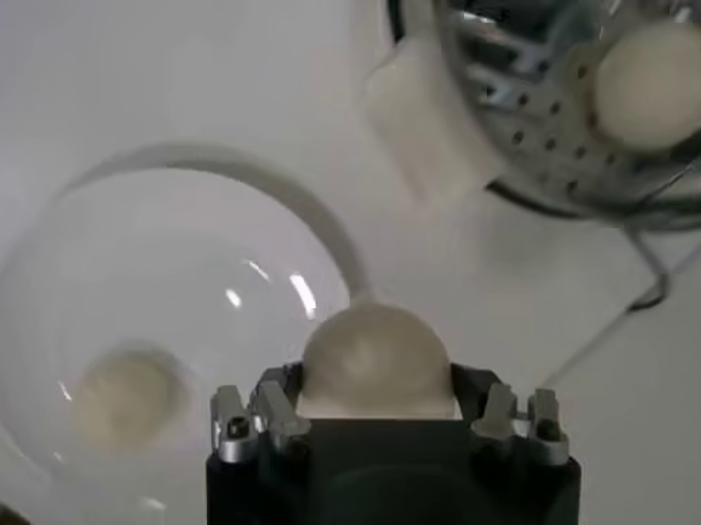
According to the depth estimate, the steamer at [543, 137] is 31.2 cm from the camera.
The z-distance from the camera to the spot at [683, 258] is 52.7 cm.
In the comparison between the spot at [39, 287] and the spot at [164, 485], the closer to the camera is the spot at [39, 287].
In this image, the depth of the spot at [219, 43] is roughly 39.2 cm.
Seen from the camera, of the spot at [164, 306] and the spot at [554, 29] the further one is the spot at [164, 306].
